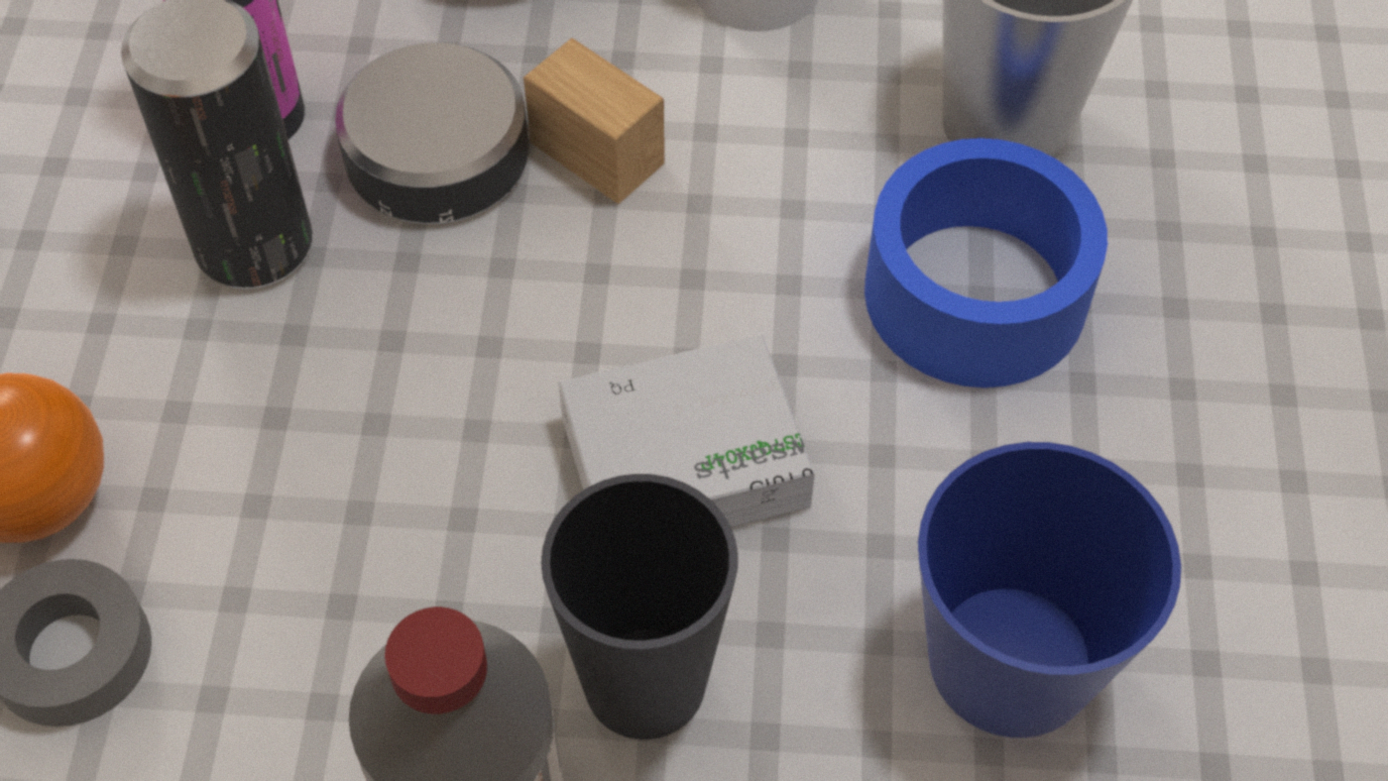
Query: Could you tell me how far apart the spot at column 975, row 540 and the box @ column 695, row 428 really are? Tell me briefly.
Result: Roughly 12.2 cm.
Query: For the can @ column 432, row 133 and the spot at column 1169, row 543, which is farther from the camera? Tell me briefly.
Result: The can @ column 432, row 133, I'd say.
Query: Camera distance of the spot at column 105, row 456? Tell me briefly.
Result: Depth: 77.5 cm.
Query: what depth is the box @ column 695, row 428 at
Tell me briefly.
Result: Looks like 75.0 cm.
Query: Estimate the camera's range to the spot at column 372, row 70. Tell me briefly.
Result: I'd say 84.5 cm.
